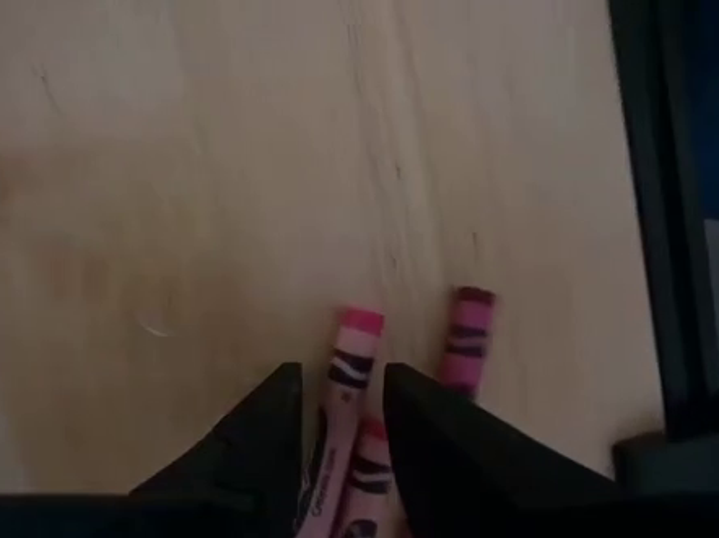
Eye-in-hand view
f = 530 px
Quick one: gripper-relative move to the black frame rail seen at column 664, row 242, all three components? -> right: 82 millimetres; up: 23 millimetres; forward: 34 millimetres
What is the full left/right, up/down, forward/back move of the jaws toward the pink crayon seen at column 350, row 347? -> right: 0 millimetres; up: 8 millimetres; forward: 2 millimetres
